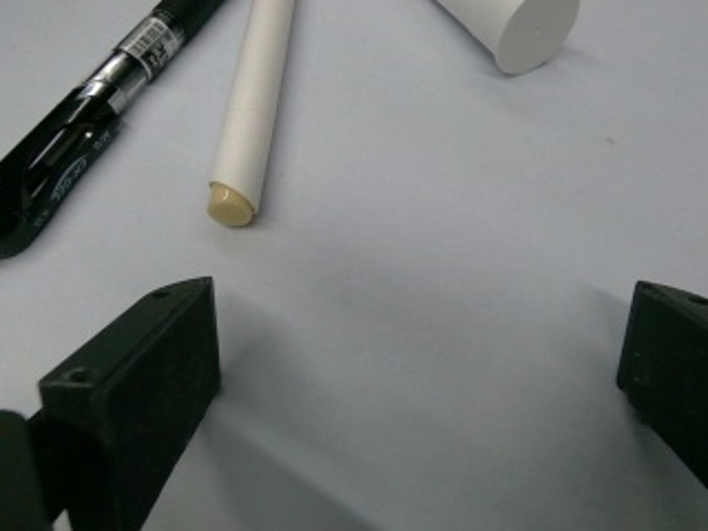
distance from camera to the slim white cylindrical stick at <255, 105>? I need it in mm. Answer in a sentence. Its depth is about 125 mm.
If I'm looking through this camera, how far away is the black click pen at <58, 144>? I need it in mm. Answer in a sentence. I'd say 123 mm.
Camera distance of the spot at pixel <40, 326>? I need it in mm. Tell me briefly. Looks like 109 mm.
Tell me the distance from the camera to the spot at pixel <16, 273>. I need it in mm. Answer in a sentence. Its depth is about 115 mm.
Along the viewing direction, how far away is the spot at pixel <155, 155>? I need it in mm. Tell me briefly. Estimated at 132 mm.
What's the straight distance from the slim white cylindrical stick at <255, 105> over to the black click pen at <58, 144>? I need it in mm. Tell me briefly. 50 mm or so.
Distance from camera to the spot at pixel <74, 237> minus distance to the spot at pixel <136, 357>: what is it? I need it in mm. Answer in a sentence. It's 58 mm deeper.
